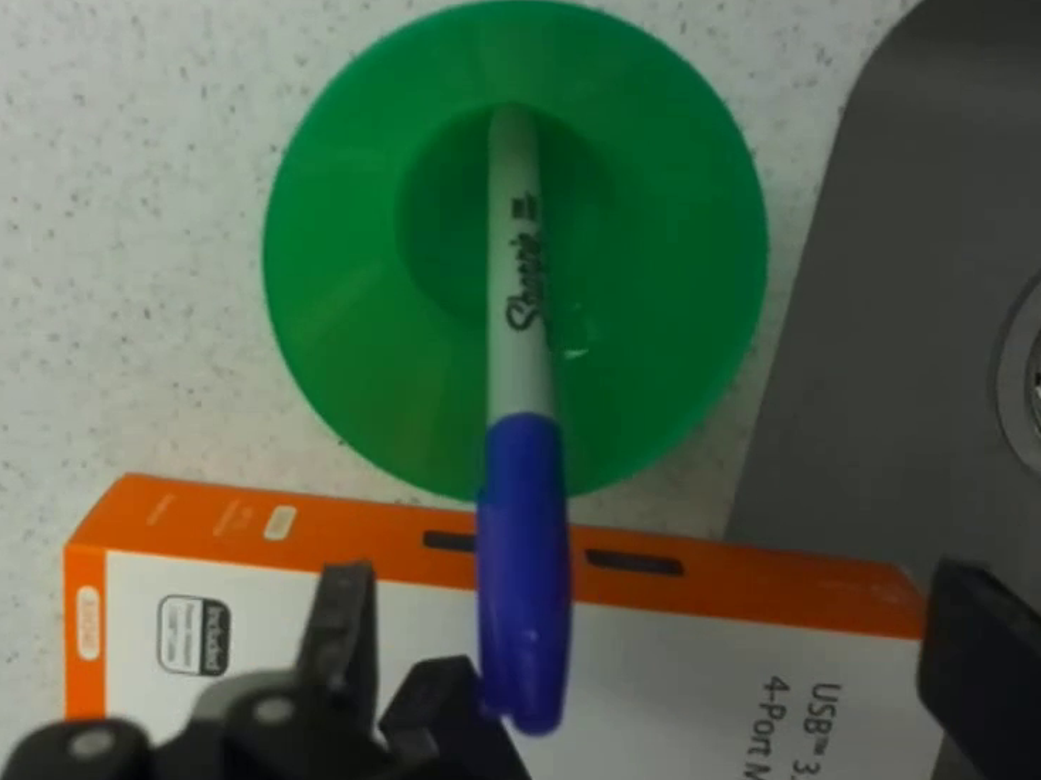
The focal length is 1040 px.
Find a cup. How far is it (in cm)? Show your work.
Location: (339, 241)
Opposite edges: (261, 261), (768, 235)
Size in the image = √((768 - 261)² + (261 - 235)²) = 508 px
Actual size ≈ 7.8 cm
Depth = focal length × actual size / size in the image = 1040 × 7.8 / 508 = 16.0 cm
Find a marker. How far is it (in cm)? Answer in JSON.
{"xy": [521, 526], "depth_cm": 15.7}
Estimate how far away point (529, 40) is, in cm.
15.2
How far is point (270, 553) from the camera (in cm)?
22.9
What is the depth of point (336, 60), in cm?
22.7
